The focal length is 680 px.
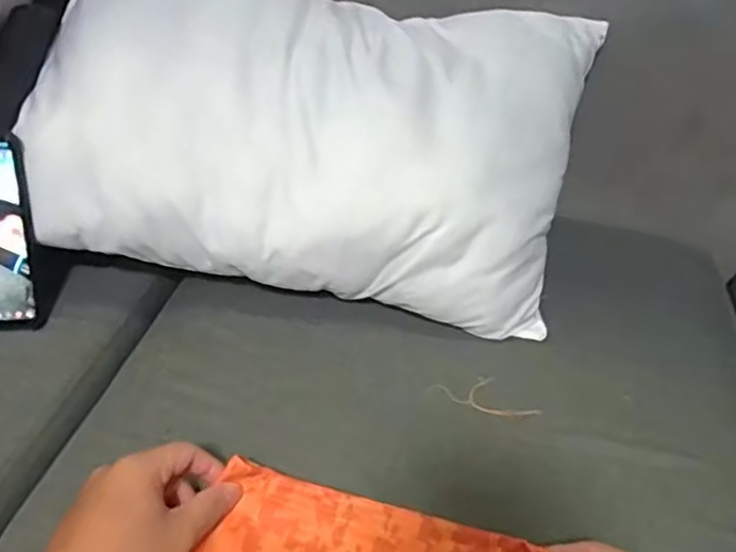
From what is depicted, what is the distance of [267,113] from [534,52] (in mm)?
244

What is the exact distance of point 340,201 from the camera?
55.6 cm

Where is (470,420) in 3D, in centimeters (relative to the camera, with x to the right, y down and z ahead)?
(8.0, 11.3, 53.4)

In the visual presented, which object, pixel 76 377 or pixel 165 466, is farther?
pixel 76 377

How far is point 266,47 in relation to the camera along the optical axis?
0.572m

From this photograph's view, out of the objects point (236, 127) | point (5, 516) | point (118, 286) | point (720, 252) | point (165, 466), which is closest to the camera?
point (165, 466)

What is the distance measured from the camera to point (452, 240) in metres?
0.551

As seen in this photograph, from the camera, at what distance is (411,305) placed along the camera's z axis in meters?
0.597

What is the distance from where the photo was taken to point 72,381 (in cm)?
55.2

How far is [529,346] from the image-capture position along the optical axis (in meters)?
0.598

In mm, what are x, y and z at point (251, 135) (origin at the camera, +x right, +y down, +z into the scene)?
(-96, -116, 551)

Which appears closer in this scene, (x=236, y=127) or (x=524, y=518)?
(x=524, y=518)

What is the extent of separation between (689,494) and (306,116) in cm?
40.5

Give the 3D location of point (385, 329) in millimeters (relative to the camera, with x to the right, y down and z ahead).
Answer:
(15, 47, 605)

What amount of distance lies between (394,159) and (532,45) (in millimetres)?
174

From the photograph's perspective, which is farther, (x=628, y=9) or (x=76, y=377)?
(x=628, y=9)

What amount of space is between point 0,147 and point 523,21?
0.469 m

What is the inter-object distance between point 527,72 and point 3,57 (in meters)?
0.447

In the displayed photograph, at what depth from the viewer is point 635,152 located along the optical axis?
715mm

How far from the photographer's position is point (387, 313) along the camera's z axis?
0.618 meters

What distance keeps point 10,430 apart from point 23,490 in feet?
0.163

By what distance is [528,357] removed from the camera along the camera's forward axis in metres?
0.587

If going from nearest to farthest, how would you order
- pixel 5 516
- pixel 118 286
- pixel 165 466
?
pixel 165 466
pixel 5 516
pixel 118 286
